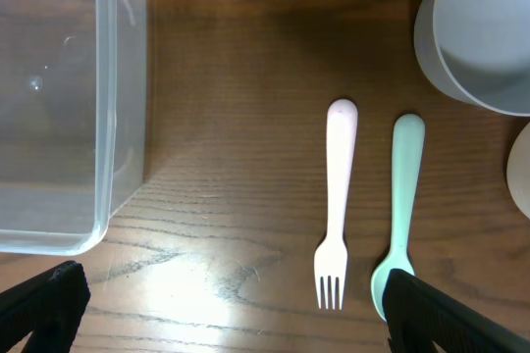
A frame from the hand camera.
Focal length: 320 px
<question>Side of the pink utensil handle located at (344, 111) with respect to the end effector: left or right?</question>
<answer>right</answer>
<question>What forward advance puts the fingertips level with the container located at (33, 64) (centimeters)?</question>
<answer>~18 centimeters</answer>
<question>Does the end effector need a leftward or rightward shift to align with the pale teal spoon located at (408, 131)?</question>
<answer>right</answer>
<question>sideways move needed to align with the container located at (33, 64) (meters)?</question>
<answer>left by 0.15 meters</answer>
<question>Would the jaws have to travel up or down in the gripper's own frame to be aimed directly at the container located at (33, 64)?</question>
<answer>up</answer>
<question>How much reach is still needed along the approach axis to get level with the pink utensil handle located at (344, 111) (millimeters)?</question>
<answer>~158 millimeters</answer>
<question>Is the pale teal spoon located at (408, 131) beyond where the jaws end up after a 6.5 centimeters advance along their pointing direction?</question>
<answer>yes</answer>
